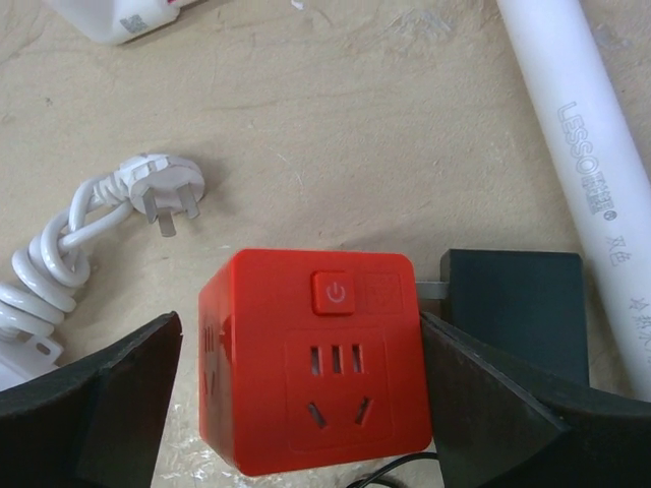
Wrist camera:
1. If you tore the picture into two strips with a vertical tear separating the black block at <514, 305> from the red plastic cube adapter at <315, 376>, which strip would the red plastic cube adapter at <315, 376> be on, the right or left strip?
left
2. If the gripper drifted off the red plastic cube adapter at <315, 376> and ended up over the black block at <514, 305>, which way did it drift, left or right?
right
